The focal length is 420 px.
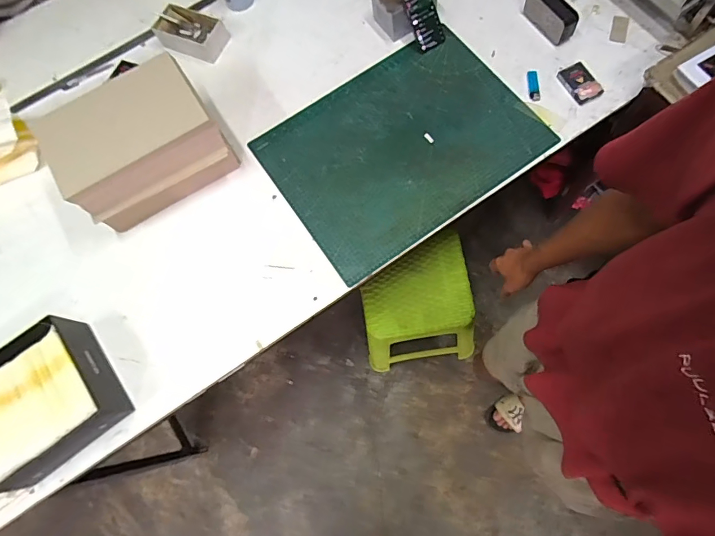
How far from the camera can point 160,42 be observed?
1247 mm

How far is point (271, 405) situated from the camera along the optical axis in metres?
1.554

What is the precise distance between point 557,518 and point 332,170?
1345mm

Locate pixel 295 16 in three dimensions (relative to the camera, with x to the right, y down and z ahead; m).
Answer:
(-0.174, -0.718, 1.229)

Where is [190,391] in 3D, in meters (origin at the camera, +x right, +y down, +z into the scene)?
(-0.345, 0.258, 0.915)

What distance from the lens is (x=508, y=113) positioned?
100.8 cm

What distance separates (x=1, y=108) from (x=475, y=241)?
143.2 cm

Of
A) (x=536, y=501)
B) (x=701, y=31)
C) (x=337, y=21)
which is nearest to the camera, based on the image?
(x=701, y=31)

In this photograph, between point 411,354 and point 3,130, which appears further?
point 411,354

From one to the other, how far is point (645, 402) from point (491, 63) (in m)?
0.995

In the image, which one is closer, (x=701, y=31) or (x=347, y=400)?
(x=701, y=31)

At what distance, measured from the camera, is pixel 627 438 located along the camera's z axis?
0.363 m

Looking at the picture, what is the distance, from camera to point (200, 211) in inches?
40.61

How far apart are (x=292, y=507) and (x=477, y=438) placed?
675 mm

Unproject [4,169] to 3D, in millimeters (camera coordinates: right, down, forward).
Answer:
(-861, -242, 1117)

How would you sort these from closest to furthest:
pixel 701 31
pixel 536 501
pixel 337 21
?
pixel 701 31 → pixel 337 21 → pixel 536 501

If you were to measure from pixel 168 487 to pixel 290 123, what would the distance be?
130.8 centimetres

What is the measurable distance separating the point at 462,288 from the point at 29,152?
1.133 meters

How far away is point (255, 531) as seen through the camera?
144.6 cm

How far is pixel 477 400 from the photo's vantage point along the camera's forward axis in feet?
4.919

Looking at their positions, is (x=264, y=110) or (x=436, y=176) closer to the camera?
(x=436, y=176)

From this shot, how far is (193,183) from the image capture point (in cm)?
105.5

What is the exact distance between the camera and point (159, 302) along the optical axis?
3.233 ft
